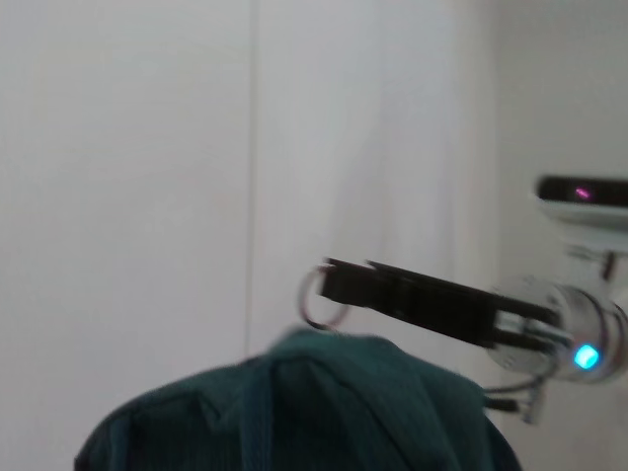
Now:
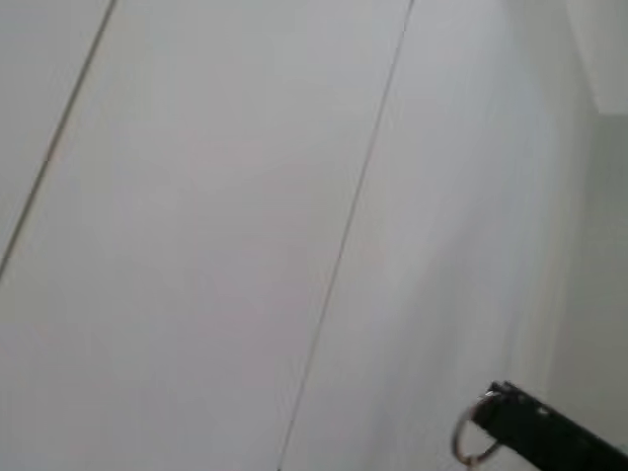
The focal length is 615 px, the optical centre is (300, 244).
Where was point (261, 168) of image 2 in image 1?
[142, 104]
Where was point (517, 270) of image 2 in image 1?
[440, 146]
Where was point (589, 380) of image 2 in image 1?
[532, 232]
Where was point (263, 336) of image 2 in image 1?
[192, 267]
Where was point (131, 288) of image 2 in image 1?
[36, 252]
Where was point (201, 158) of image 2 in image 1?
[71, 108]
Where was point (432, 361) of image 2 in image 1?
[372, 251]
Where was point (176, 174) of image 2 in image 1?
[50, 130]
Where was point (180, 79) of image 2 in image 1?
[24, 32]
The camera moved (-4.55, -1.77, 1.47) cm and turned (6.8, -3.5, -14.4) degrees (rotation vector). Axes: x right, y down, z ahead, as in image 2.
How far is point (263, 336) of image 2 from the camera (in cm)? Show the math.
Match in image 1: (192, 267)
Lens distortion: small
Without the rotation = (192, 267) rotated by (-6.8, 3.5, 14.4) degrees = (218, 316)
Disparity in x = 218 − 263 = -45 px
Pixels from centre = 218 − 300 = -82 px
Depth = (focal length × move right − pixels from centre × move ahead) ÷ disparity = (615 × (-4.55) − (-82) × 1.47) ÷ (-45) = (-2798.25 − (-120.54)) ÷ (-45) = -2677.71 ÷ (-45) = 59.5 cm
